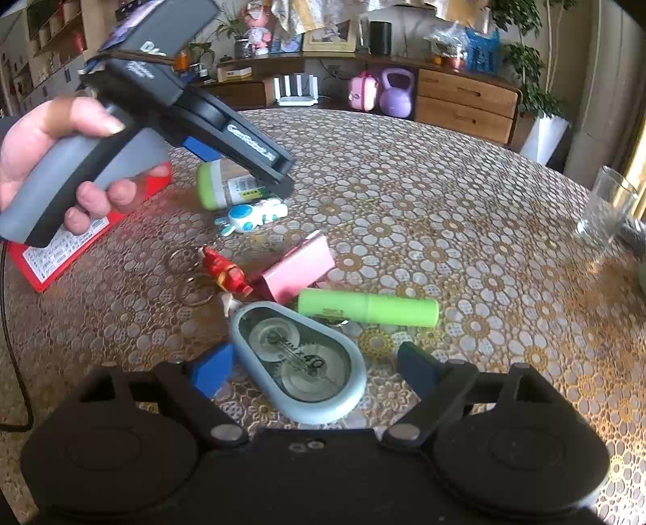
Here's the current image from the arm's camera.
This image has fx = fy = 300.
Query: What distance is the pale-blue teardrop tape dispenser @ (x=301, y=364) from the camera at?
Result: 14.6 centimetres
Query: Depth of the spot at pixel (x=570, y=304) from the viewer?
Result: 17.4 centimetres
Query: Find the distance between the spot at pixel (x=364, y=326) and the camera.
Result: 17.6 centimetres
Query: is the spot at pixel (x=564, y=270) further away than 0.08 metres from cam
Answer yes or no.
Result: yes
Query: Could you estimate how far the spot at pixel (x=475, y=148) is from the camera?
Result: 36.3 centimetres
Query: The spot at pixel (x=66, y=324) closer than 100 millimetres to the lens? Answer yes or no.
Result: no
